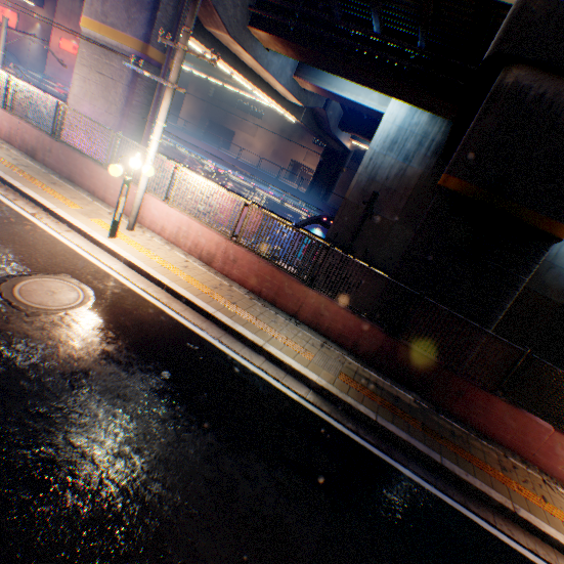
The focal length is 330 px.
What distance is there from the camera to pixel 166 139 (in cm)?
2619

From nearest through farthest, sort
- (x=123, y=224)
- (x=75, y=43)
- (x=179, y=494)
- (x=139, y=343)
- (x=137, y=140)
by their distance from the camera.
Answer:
(x=179, y=494)
(x=139, y=343)
(x=123, y=224)
(x=137, y=140)
(x=75, y=43)

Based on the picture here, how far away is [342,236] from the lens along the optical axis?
19.2 m

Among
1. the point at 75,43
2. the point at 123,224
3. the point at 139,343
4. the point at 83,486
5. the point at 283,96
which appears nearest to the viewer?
the point at 83,486

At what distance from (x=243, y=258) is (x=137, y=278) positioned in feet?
8.95

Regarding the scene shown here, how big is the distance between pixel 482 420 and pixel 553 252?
40.8 feet

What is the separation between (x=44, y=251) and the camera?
7.50 metres

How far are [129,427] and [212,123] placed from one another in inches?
2499

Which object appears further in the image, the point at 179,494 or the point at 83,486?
the point at 179,494

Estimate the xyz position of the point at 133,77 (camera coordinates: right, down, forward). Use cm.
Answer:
(-520, -725, 1158)

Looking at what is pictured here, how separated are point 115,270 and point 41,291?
1780mm

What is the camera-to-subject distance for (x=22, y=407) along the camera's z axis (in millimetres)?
4286

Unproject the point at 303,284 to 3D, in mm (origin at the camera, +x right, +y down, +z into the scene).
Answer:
(602, 41, 8754)

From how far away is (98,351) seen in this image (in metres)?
5.57

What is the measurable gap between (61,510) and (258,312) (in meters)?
5.47

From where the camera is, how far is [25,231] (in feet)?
25.8

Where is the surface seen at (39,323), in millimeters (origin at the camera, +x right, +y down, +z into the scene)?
(-3941, 673, 5591)

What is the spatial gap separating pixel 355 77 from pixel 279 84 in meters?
5.93

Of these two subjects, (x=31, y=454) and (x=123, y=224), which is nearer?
(x=31, y=454)

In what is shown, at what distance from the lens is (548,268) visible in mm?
15500

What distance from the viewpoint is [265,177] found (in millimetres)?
33060

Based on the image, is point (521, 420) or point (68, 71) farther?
point (68, 71)

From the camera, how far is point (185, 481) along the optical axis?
14.0ft
